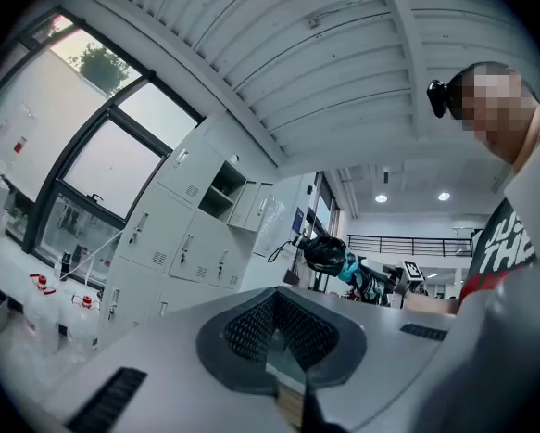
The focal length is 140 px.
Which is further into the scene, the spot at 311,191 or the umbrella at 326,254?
the spot at 311,191

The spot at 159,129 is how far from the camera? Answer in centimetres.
118.7 centimetres

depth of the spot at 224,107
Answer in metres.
1.453 metres

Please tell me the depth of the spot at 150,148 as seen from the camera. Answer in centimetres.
112.4 centimetres

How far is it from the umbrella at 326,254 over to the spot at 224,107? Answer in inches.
77.8 inches

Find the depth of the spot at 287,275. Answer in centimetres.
240.3 centimetres

